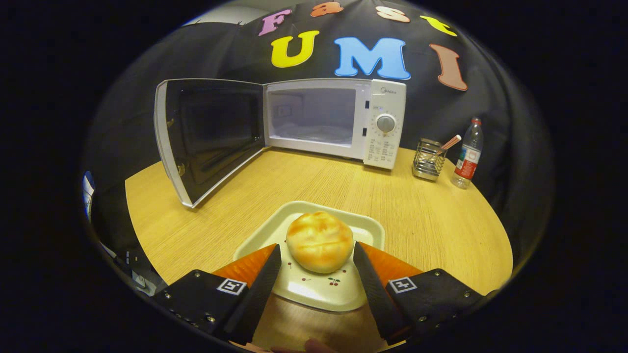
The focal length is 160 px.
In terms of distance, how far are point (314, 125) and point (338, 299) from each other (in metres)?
0.48

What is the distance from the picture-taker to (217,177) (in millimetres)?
302

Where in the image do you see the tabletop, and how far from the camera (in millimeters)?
[402, 206], 278 millimeters

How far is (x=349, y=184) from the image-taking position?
13.29 inches

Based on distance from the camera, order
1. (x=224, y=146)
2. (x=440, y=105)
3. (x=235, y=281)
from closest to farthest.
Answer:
(x=235, y=281)
(x=224, y=146)
(x=440, y=105)

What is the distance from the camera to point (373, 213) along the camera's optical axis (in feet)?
0.88

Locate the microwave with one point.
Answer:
(338, 120)

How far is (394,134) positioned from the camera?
1.035 ft

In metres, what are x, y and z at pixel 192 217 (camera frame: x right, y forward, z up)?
(-0.239, 0.228, -0.077)

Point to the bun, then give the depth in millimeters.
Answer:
(319, 241), 139 millimeters

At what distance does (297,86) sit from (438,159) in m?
0.44

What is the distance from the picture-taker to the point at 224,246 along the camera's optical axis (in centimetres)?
18.8

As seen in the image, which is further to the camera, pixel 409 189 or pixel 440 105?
pixel 440 105

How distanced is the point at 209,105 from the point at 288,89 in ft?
0.79

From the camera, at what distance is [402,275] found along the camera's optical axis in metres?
0.08

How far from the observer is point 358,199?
299 millimetres

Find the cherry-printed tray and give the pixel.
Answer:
(314, 289)

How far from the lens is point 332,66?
546 mm

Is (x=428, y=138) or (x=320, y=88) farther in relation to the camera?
(x=428, y=138)

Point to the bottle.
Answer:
[468,154]

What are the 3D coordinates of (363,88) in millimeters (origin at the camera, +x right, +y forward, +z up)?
(107, 307, 256)

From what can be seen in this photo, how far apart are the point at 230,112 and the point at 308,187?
0.27 m
